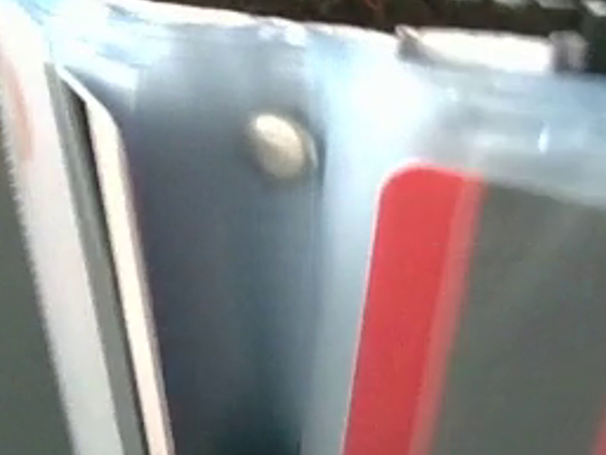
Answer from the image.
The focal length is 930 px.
Depth to the surface at x=189, y=373, please.
3.2 inches
Between the surface at x=298, y=380 and the surface at x=12, y=274, which is at greater depth?
the surface at x=12, y=274
Please identify which of the surface at x=17, y=397 and the surface at x=251, y=399 is nearest the camera.
the surface at x=251, y=399
Give me the depth of the surface at x=43, y=354.
22.2 inches
Estimate depth: the surface at x=602, y=277.
2.6 inches
